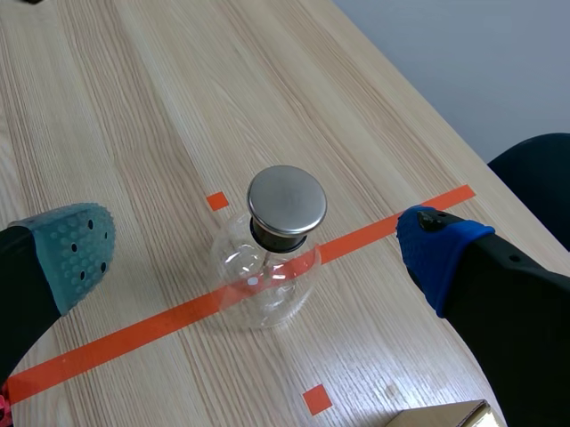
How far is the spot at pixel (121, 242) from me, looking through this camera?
About 0.332 m.
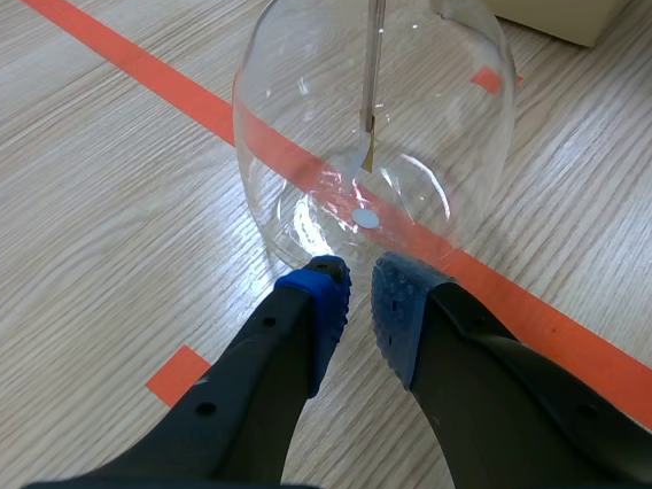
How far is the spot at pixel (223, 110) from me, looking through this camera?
About 0.238 m.
